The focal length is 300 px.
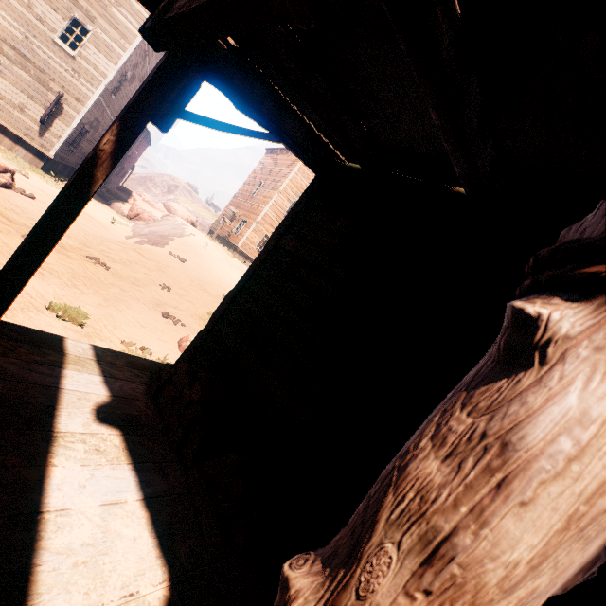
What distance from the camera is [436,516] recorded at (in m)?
0.43

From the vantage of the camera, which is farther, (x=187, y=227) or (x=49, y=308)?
(x=187, y=227)

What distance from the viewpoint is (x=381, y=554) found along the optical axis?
0.46 meters

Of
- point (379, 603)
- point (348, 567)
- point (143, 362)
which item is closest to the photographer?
point (379, 603)

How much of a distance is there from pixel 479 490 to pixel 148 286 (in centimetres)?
1055

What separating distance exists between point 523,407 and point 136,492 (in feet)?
7.15

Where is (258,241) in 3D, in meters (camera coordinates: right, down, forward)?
(-3.90, -5.30, 26.30)

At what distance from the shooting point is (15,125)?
1488 cm

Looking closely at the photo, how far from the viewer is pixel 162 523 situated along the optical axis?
1.78 metres

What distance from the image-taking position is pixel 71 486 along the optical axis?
162 cm

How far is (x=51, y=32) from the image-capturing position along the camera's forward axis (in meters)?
14.5

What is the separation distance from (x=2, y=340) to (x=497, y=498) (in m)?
3.07

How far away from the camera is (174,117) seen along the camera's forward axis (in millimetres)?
2568

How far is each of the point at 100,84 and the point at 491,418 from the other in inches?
864

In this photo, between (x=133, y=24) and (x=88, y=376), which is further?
(x=133, y=24)

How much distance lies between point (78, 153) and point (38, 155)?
3983mm

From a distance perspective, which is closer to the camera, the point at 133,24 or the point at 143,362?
the point at 143,362

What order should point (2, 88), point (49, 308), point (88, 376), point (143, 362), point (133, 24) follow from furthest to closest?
point (133, 24) → point (2, 88) → point (49, 308) → point (143, 362) → point (88, 376)

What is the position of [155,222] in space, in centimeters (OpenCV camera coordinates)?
(-989, -544, 2036)

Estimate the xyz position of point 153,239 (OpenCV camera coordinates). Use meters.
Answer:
(-7.52, -3.22, 15.28)

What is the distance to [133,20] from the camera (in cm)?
1550

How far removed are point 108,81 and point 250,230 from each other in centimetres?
1251

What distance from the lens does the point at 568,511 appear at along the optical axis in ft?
1.22
